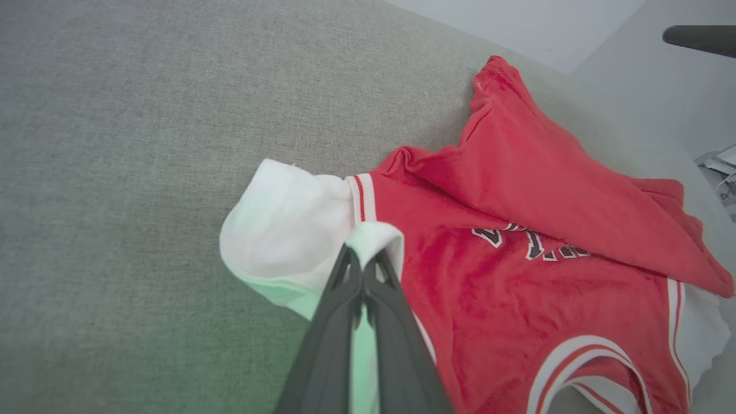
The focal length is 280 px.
the spot at 168,29 z distance from camera (cm): 19
additional distance the spot at 348,174 beyond the spot at 199,198 (cm): 3
depth to the spot at 567,250 (cm): 20
